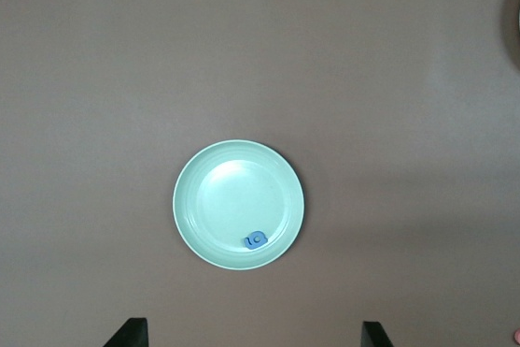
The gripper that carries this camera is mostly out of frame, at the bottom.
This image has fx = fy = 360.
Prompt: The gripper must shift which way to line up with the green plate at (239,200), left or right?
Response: Left

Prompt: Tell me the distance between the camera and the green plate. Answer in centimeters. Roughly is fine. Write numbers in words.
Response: Fifty-seven centimetres

